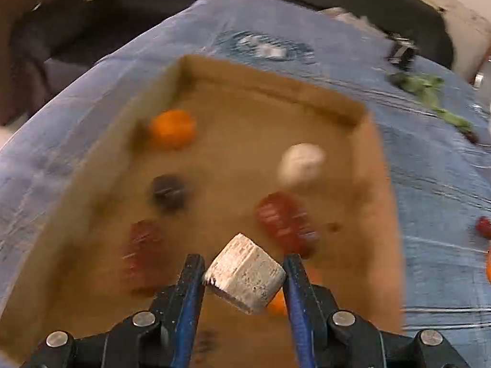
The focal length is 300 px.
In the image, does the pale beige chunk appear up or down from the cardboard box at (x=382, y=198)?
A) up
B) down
B) down
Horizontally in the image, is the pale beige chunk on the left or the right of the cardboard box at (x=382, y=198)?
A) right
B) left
B) left
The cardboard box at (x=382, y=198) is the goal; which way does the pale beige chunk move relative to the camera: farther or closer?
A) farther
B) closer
A) farther
